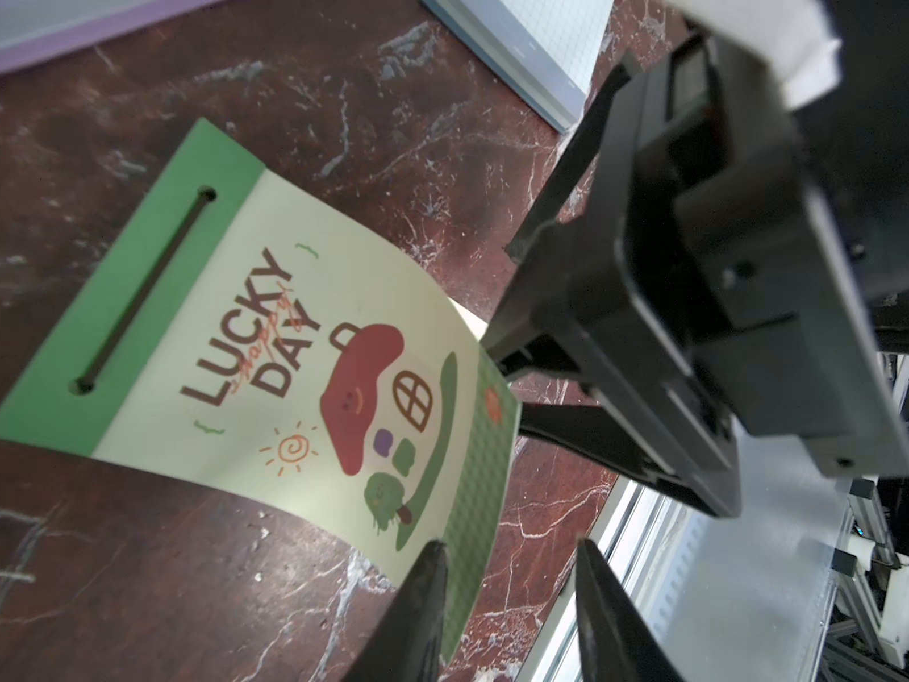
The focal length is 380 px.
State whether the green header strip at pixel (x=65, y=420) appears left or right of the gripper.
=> Compared with the jaws, the green header strip at pixel (x=65, y=420) is off to the left.
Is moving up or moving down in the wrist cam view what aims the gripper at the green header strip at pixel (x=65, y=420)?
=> Per the wrist feed, pointing the jaws at the green header strip at pixel (x=65, y=420) needs a move up.
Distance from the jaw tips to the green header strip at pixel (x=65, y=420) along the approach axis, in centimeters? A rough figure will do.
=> The remaining forward travel before the fingers are even with the green header strip at pixel (x=65, y=420) is 2 centimetres.
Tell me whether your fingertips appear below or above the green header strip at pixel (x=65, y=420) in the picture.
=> The fingertips appear below the green header strip at pixel (x=65, y=420) in the picture.
